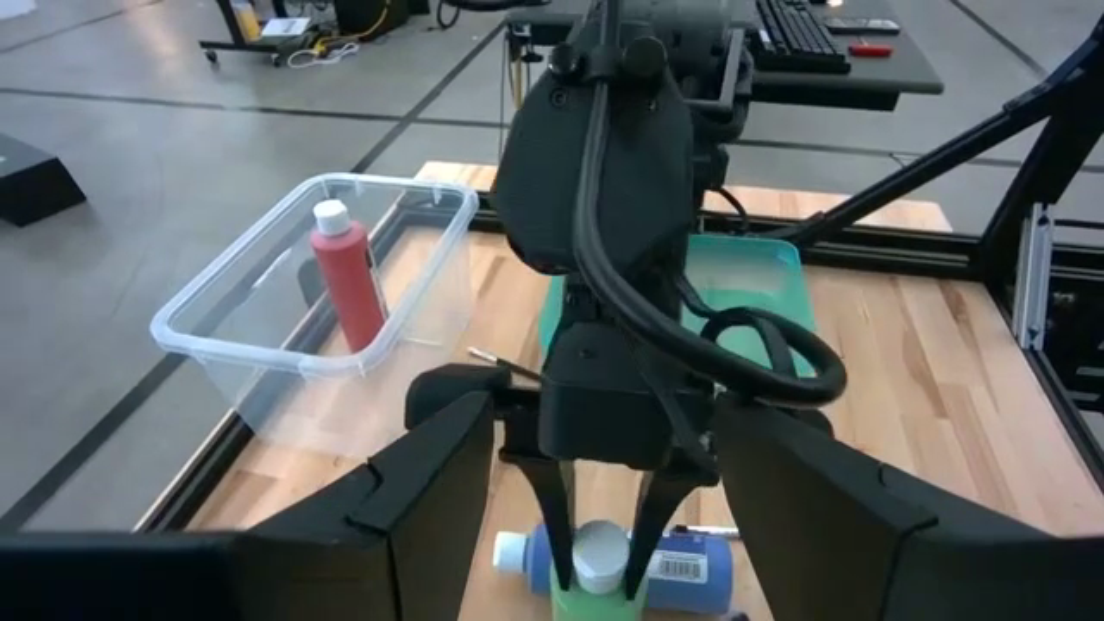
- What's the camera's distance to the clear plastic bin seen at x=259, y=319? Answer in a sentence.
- It's roughly 51.5 cm from the lens.
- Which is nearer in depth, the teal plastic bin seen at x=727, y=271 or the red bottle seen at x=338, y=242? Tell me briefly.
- The red bottle, I think.
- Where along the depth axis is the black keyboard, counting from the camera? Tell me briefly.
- 103.6 cm or so.
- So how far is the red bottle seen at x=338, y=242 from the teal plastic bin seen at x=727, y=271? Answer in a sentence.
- My estimate is 42.3 cm.
